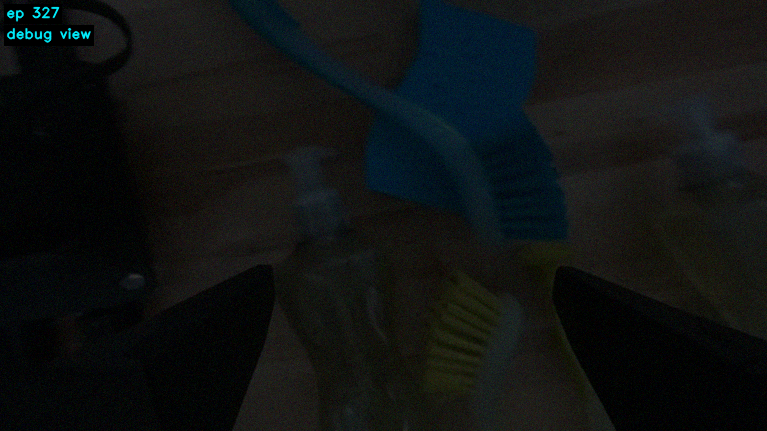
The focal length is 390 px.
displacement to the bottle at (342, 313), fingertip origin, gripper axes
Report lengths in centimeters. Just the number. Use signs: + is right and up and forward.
(-3.1, -4.8, +5.9)

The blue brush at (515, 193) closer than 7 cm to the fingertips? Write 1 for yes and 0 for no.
0

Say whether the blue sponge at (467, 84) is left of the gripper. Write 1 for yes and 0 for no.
0

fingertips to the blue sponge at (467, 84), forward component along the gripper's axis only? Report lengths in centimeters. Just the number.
12.5

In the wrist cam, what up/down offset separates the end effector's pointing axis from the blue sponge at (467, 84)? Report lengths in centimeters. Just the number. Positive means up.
+5.2

